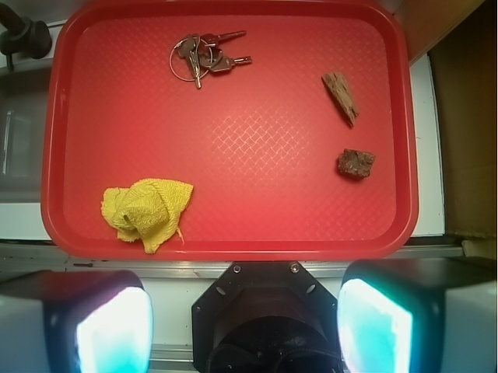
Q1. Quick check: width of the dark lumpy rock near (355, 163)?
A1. 3.8cm.

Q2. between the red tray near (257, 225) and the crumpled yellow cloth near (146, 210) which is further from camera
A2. The red tray.

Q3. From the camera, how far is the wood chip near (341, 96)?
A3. 28.5cm.

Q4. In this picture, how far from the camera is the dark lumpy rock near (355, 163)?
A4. 27.9cm.

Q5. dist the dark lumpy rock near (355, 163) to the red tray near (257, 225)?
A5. 12.9cm.

